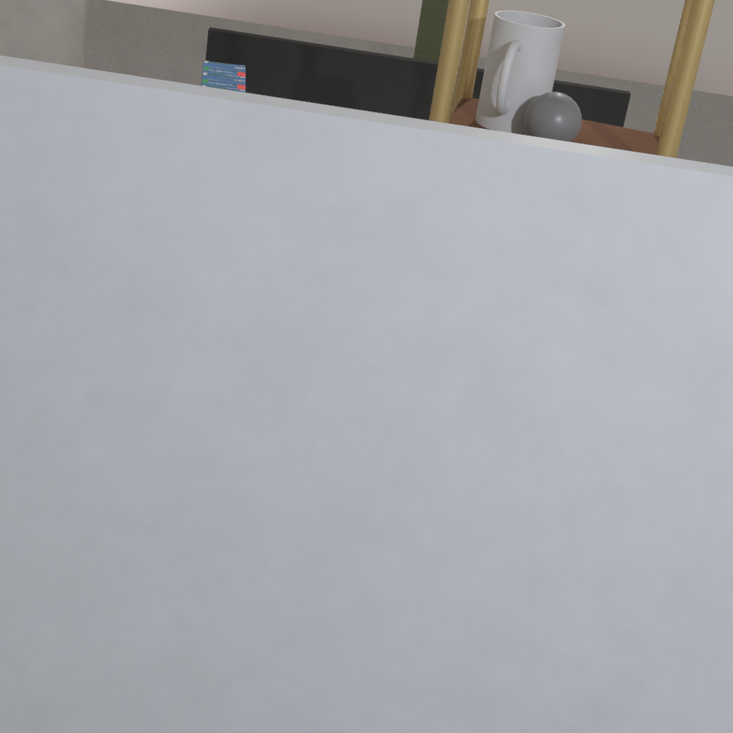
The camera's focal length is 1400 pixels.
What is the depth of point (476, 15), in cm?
151.4
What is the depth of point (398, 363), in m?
0.84
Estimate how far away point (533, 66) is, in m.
1.42
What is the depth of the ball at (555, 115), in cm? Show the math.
Actual size ≈ 5.5 cm
Edges: (526, 111), (581, 119)
Size in the image = √((581 − 526)² + (119 − 111)²) = 56 px
Depth = focal length × actual size ÷ size in the image = 1400 × 5.5 ÷ 56 = 137.5 cm
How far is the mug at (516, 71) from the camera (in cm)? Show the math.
Actual size ≈ 7.0 cm
Edges: (485, 66), (553, 79)
Size in the image = √((553 − 485)² + (79 − 66)²) = 69 px
Depth = focal length × actual size ÷ size in the image = 1400 × 7.0 ÷ 69 = 142.0 cm
